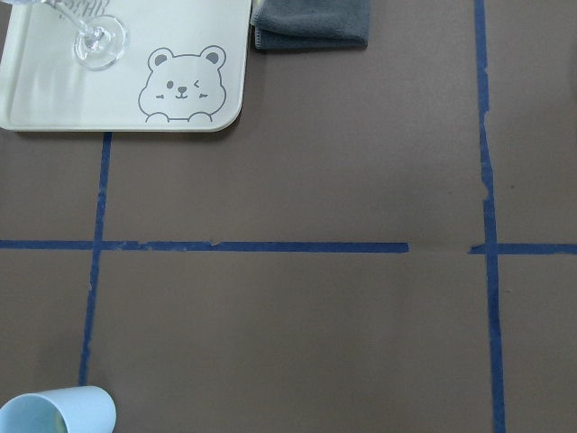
Depth of point (109, 211) from the viewer? (in cm) Roughly 45.3 cm.
Quick one: depth of point (379, 114)? (in cm) Approximately 41.8 cm.
What's the distance from my viewpoint to point (300, 314)? (in cm) 39.7 cm, roughly.
Under 30 cm from the camera, point (178, 363)? No
i need the depth for point (96, 310)
(in cm) Depth: 43.5 cm.
